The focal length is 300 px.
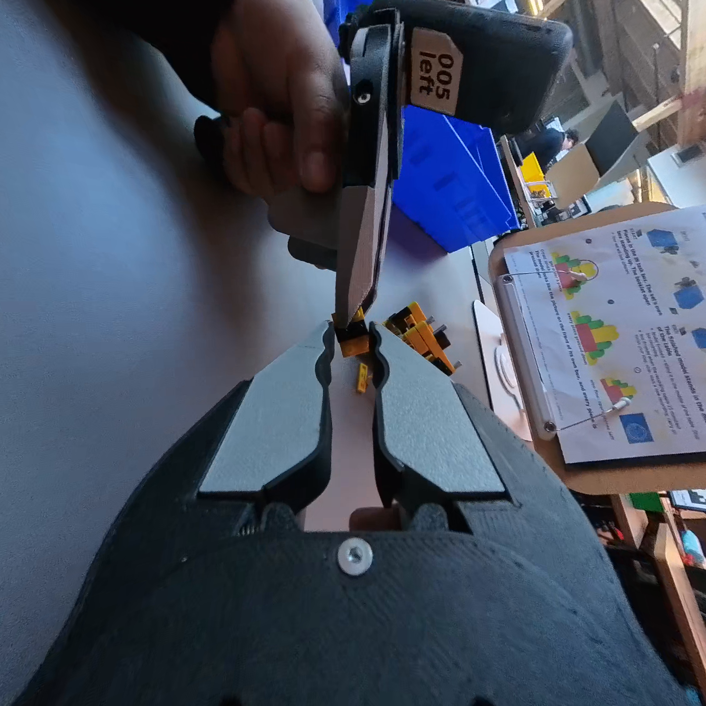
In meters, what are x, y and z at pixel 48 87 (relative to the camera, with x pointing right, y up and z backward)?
(-0.149, 0.130, -0.145)

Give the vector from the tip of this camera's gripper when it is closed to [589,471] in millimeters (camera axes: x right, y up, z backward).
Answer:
(265, -147, -180)

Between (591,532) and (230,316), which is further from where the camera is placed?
(230,316)

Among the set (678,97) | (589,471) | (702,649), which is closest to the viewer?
(589,471)

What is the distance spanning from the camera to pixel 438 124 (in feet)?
0.926

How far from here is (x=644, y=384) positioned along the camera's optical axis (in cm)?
33.7

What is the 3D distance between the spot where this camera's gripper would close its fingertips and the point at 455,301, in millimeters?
338

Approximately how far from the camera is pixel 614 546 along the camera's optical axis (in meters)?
1.447

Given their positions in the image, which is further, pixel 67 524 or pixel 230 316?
pixel 230 316

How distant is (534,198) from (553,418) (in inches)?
80.72

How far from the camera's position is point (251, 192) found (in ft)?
0.629

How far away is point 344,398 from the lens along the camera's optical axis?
0.227 m

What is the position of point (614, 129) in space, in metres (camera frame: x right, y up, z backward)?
(1.385, 1.182, -1.567)

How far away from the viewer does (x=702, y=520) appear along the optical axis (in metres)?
3.190

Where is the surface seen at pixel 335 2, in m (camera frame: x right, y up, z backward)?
(-0.019, 0.382, -0.322)

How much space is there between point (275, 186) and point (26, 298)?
13.0 cm

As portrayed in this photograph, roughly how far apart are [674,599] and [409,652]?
1778 mm

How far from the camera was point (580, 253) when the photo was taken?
0.388m

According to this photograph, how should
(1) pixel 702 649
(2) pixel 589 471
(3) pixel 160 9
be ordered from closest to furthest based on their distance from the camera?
(3) pixel 160 9 < (2) pixel 589 471 < (1) pixel 702 649

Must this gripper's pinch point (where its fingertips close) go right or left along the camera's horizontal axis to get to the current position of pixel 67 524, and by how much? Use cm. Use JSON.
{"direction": "left", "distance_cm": 10.5}

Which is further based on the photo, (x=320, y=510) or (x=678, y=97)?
(x=678, y=97)

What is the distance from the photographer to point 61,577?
0.343 ft

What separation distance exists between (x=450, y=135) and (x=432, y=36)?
0.506 feet

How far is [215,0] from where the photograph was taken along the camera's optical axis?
148 millimetres

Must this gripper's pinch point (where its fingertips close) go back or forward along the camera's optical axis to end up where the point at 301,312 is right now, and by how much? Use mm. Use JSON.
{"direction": "forward", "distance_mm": 68}

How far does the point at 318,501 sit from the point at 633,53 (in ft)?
27.631

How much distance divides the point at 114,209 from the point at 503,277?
0.401 metres
